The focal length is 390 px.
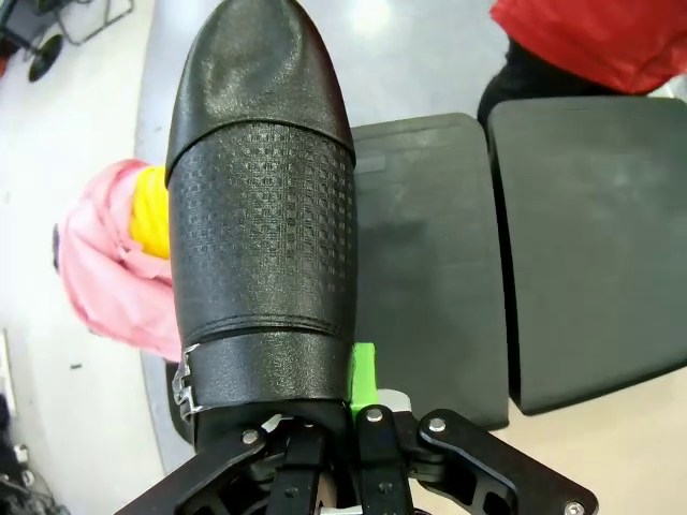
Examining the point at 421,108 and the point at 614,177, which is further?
the point at 421,108

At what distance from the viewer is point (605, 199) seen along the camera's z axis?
0.26 metres

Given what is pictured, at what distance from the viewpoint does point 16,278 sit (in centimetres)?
159.7

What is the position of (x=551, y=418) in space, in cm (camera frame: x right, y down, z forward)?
(21.2, 16.0, 33.9)

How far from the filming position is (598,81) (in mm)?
448

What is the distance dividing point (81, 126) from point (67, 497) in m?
1.99

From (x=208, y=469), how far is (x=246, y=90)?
0.12 metres

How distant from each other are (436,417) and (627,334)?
27.9 centimetres

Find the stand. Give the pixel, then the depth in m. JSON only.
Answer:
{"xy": [429, 269], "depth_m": 0.282}

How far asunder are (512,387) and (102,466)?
6.184 feet

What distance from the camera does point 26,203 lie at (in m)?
1.63

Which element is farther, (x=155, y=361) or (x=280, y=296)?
(x=155, y=361)

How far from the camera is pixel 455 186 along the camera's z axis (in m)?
0.27

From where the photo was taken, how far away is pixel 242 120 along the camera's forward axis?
118mm

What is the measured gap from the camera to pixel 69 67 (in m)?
1.70

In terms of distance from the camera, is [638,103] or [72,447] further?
[72,447]

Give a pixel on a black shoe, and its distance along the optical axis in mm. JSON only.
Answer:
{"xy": [263, 215], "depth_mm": 116}

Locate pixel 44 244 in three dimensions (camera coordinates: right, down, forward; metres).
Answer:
(-1.534, -0.098, 1.571)

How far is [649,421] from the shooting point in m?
0.32
